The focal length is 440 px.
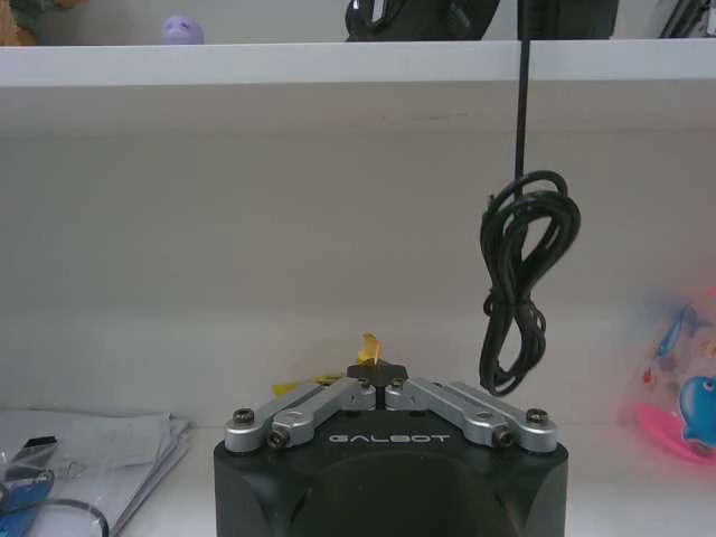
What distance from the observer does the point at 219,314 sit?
0.498 meters

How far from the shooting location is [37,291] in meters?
0.497

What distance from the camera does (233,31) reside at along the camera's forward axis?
0.422m

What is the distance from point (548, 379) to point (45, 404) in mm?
600

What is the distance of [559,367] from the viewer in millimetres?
503

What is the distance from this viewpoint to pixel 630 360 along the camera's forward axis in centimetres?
50.0

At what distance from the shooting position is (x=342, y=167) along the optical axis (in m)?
0.456

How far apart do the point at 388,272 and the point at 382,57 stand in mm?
285

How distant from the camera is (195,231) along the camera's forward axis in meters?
0.477

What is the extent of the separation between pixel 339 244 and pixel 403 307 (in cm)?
9.9

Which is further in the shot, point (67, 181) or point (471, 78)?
point (67, 181)

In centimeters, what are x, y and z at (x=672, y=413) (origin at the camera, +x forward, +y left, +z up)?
(45.9, -33.8, -14.9)

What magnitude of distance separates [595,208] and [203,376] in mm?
475

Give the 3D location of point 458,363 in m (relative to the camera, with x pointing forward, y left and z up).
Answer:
(0.496, -0.119, -0.103)

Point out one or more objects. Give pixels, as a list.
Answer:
- small gold packet (368,345)
- black cord (524,280)

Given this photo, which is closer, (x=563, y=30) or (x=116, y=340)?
(x=563, y=30)

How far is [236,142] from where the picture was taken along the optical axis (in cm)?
45.1
